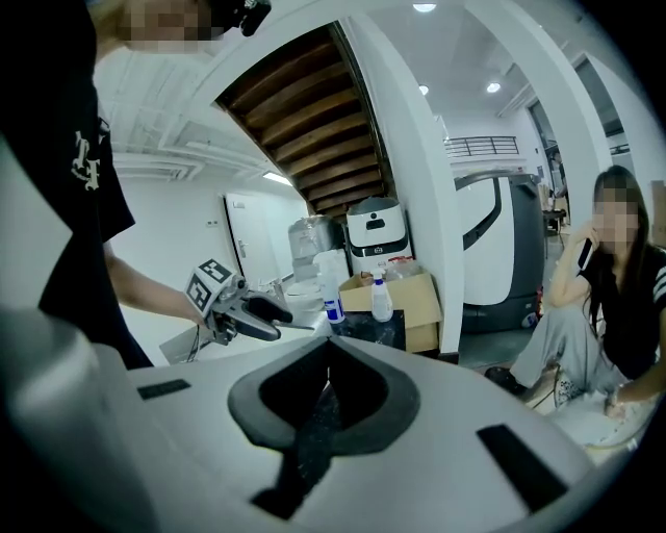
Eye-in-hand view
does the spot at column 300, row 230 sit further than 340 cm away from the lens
no
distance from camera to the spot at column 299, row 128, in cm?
~138.1 cm
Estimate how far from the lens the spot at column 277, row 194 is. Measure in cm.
~367.7 cm
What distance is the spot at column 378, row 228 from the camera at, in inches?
~51.9 in
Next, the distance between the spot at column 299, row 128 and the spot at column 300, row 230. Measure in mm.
~1146 mm
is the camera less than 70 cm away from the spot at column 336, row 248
no
